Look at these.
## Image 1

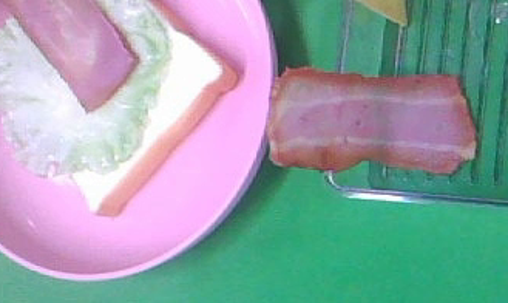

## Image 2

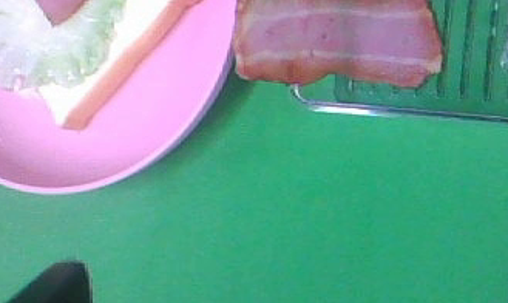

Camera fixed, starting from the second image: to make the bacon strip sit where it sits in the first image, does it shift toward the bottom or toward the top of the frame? Toward the bottom.
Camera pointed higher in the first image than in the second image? Yes.
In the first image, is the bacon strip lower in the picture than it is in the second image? Yes.
